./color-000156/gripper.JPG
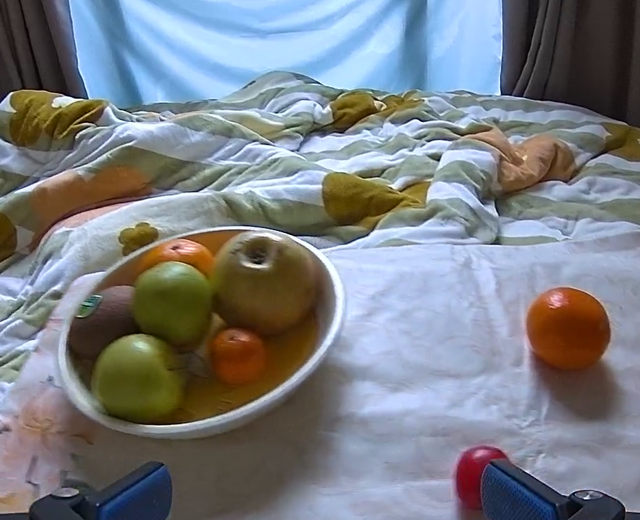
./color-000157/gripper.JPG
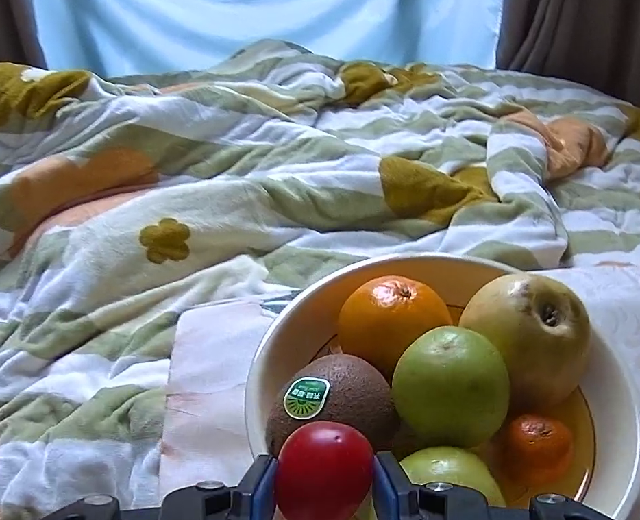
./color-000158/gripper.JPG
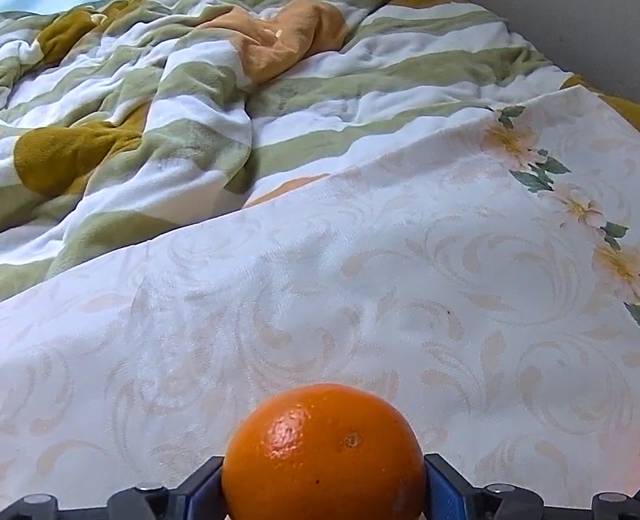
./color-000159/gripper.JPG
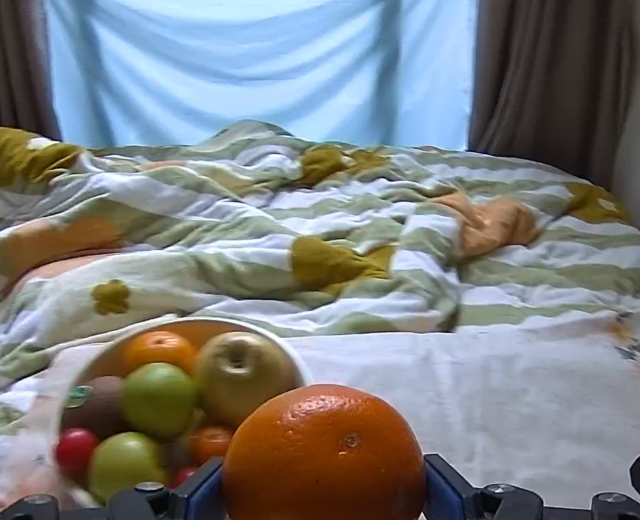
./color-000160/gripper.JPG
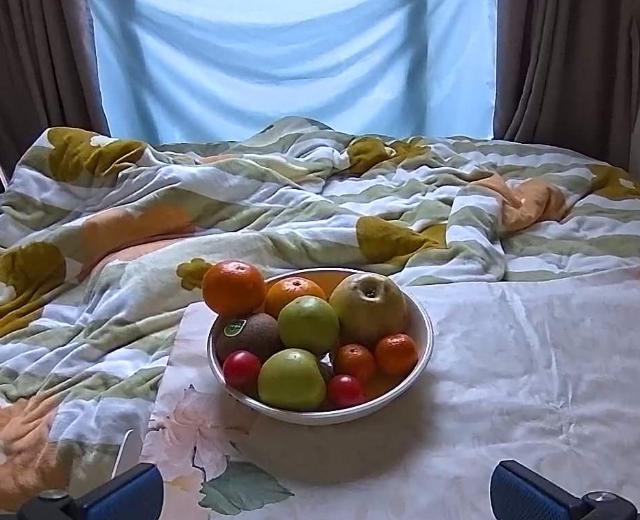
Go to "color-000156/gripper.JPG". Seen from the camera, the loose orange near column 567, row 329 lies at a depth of 28.4 cm.
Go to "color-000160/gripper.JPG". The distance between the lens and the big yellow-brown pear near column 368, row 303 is 42.8 cm.
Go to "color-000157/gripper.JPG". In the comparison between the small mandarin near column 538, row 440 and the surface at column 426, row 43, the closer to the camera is the small mandarin near column 538, row 440.
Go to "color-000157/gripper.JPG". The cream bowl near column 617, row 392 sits 22.4 cm from the camera.
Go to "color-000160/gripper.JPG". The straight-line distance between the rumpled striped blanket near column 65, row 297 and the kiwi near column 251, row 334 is 65.9 cm.
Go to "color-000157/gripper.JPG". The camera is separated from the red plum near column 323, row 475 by 12.6 cm.
